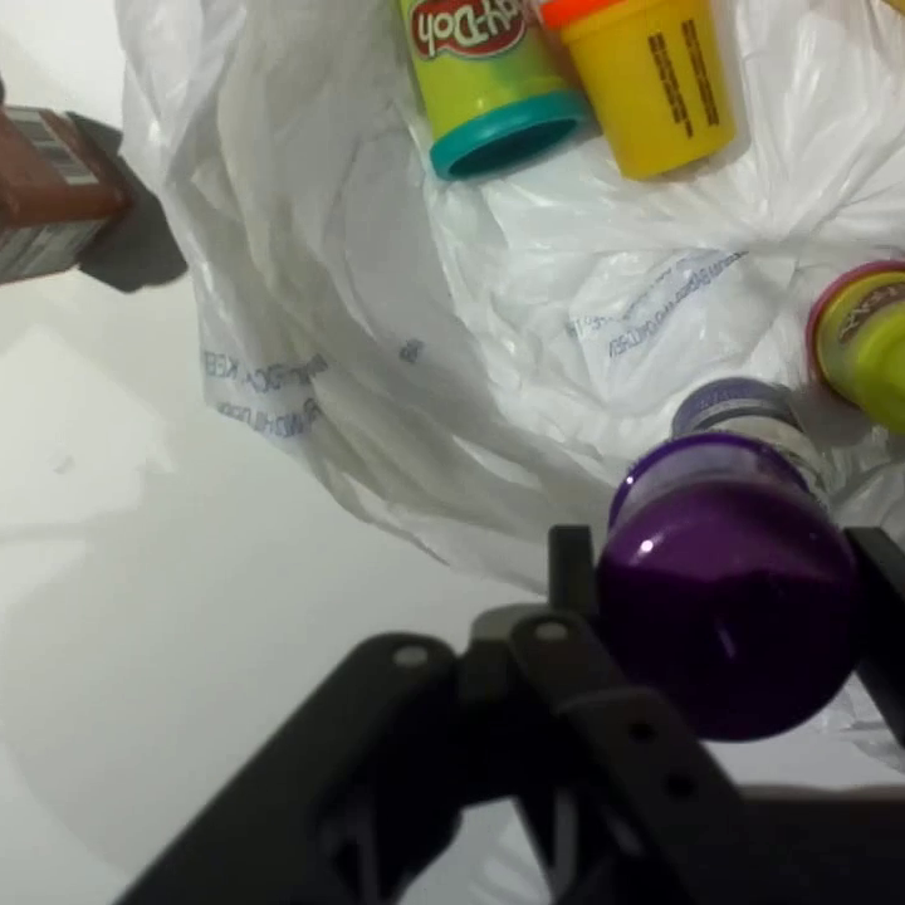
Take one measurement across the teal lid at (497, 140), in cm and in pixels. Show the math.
Actual span ≈ 4.8 cm
Endpoints: (433, 166), (585, 106)
Span in pixels = √((585 − 433)² + (166 − 106)²) = 163 px
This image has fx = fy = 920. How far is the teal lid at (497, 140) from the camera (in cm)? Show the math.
Distance = focal length × actual span ÷ span in pixels = 920 × 4.8 ÷ 163 = 27.1 cm
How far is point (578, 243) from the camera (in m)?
0.314
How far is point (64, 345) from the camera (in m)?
0.354
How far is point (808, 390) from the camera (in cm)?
32.1
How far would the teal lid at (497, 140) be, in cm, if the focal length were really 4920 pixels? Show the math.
Distance = focal length × actual span ÷ span in pixels = 4920 × 4.8 ÷ 163 = 144.9 cm
